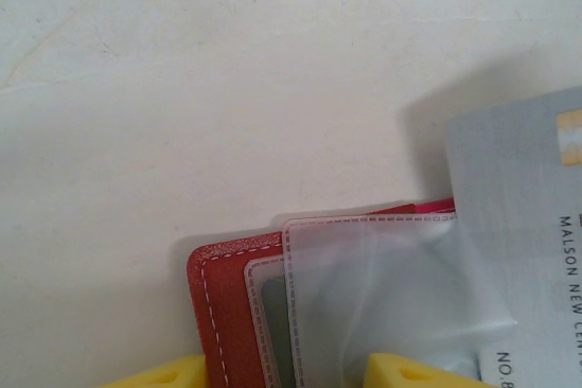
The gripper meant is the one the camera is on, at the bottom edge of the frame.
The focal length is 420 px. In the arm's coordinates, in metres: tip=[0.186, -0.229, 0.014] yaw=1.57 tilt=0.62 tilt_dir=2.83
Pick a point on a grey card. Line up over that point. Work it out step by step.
Grey card: at (534, 162)
Going straight down, the gripper lands at: (289, 375)
Offset right in the image ≈ 0.049 m
Offset up in the image ≈ 0.045 m
Image right, in the arm's axes = (cos(yaw), sin(yaw)) = (cos(1.57), sin(1.57)) = (0.001, 1.000)
Image up, in the arm's axes = (-sin(yaw), cos(yaw)) = (-1.000, 0.001)
Move = offset right × image right + offset up × image up = 0.049 × (0.001, 1.000) + 0.045 × (-1.000, 0.001) = (-0.045, 0.049) m
Target = tip + move = (0.186, -0.229) + (-0.045, 0.049) = (0.141, -0.180) m
Length of the move = √((-0.045)² + 0.049²) = 0.067 m
Lined up before moving (within 0.02 m)? 0.067 ≥ 0.02, so no
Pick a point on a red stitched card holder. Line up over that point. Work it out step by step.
Red stitched card holder: at (216, 265)
Going straight down, the gripper lands at: (289, 375)
Offset right in the image ≈ -0.017 m
Offset up in the image ≈ 0.025 m
Image right, in the arm's axes = (cos(yaw), sin(yaw)) = (cos(1.57), sin(1.57)) = (0.001, 1.000)
Image up, in the arm's axes = (-sin(yaw), cos(yaw)) = (-1.000, 0.001)
Move = offset right × image right + offset up × image up = -0.017 × (0.001, 1.000) + 0.025 × (-1.000, 0.001) = (-0.025, -0.017) m
Target = tip + move = (0.186, -0.229) + (-0.025, -0.017) = (0.161, -0.246) m
Length of the move = √((-0.025)² + (-0.017)²) = 0.030 m
Lined up before moving (within 0.02 m)? 0.030 ≥ 0.02, so no
